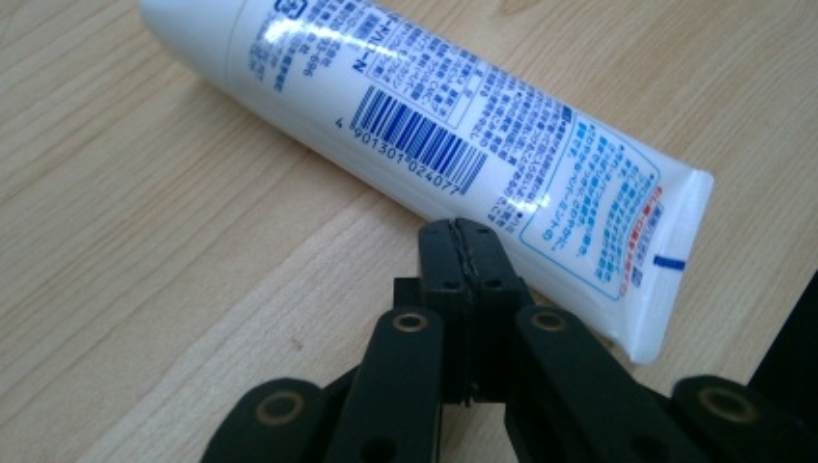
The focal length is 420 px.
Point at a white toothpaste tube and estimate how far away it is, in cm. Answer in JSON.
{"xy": [469, 145], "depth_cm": 10.2}
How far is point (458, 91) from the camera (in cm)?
10.2
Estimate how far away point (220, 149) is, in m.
0.12
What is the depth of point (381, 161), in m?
0.11
